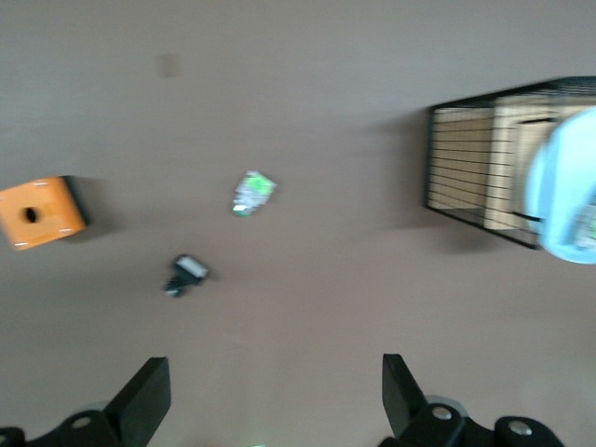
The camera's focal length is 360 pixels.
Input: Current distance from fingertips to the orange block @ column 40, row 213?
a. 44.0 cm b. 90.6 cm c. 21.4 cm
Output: a
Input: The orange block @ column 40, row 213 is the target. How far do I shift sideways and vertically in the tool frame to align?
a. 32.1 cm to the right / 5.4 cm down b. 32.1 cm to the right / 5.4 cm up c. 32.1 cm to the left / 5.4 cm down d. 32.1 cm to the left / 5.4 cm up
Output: d
